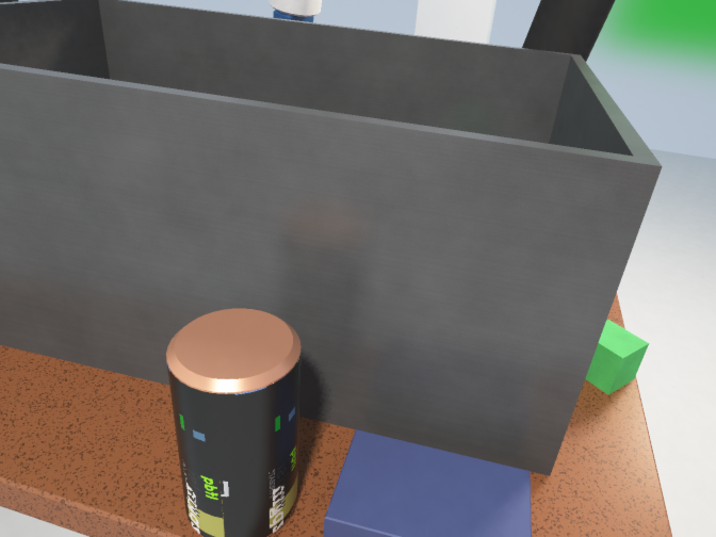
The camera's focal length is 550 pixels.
> depth from camera for the can @ (237,421)
In cm, please. Digits only.
26.1
> Length of the straight line joining the can @ (237,421) and pixel (124,86) in cm? Digits only.
19.6
> Which object, pixel (400,260) or the cube @ (616,358), has more distance to the camera?
cube @ (616,358)
> Pixel (158,338) to the cube @ (616,358), how far in cm? Digits only.
35.2
> Tell me the distance between the camera and pixel (16,413). In cm, please. Digits only.
38.7
> How far is pixel (35,72) from me, looking through this camera in cm? Digits only.
32.4
> Who is nearer to the camera, pixel (158,338) or pixel (124,86)?
pixel (124,86)
